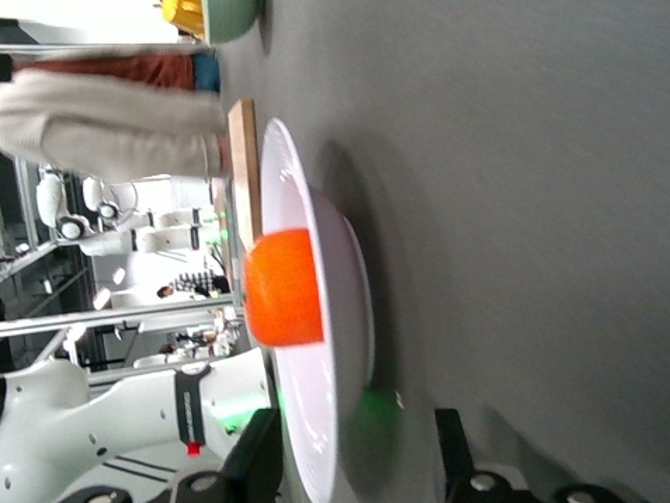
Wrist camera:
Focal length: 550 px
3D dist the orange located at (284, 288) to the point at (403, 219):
3.2 inches
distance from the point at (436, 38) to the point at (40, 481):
30.3 inches
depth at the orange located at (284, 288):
10.7 inches
